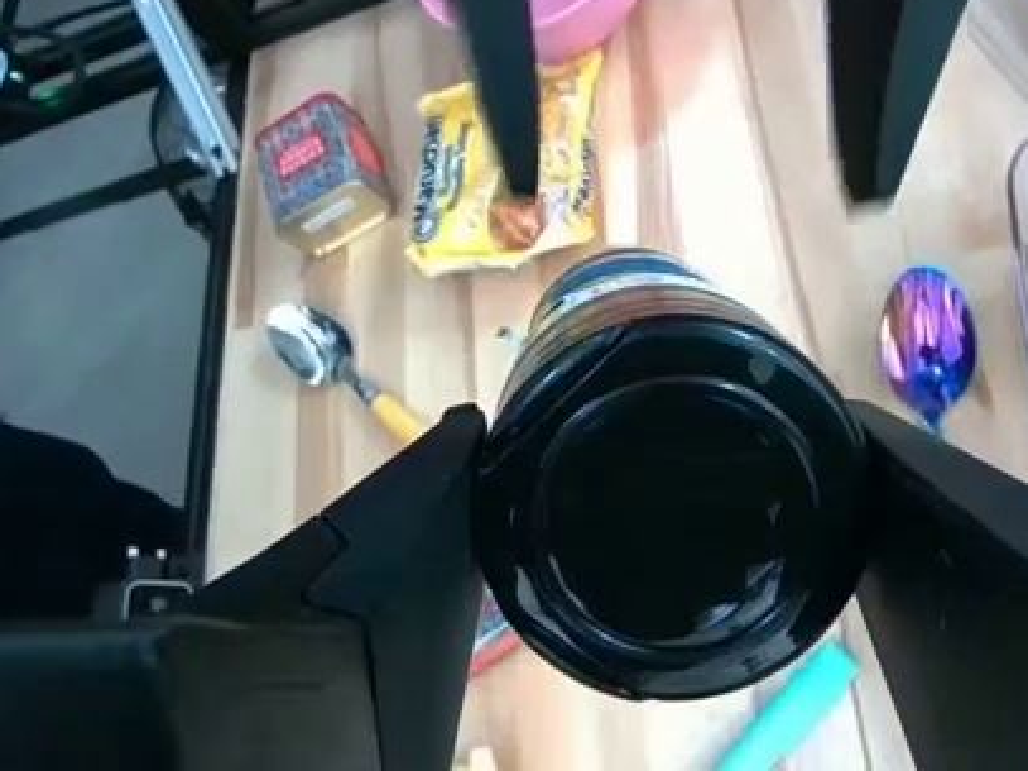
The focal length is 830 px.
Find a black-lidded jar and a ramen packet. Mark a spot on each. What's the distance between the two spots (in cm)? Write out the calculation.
Black-lidded jar: at (673, 476), depth ≈ 8.7 cm
Ramen packet: at (483, 228), depth ≈ 46.0 cm
Offset in the image plane ≈ 9.6 cm
Depth offset = 46.0 − 8.7 = 37.3 cm
Straight-line distance = √(offset in the image plane² + depth offset²) = √(9.6² + 37.3²) = 38.5 cm
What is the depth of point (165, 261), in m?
1.824
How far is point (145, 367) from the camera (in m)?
1.730
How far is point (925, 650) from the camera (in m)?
0.087
